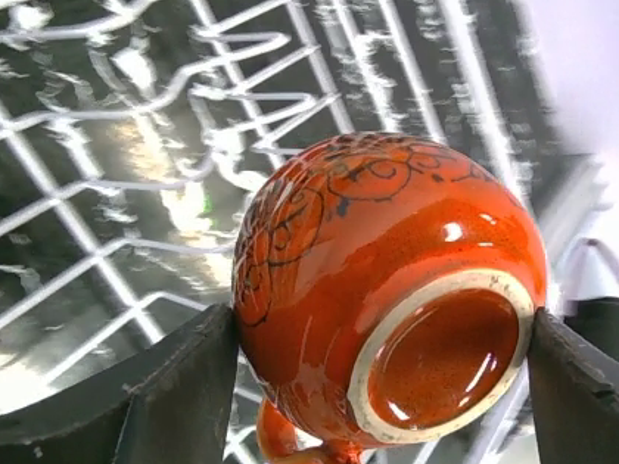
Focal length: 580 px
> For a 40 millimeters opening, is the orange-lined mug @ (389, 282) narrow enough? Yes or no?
no
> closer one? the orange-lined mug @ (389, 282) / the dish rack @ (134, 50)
the orange-lined mug
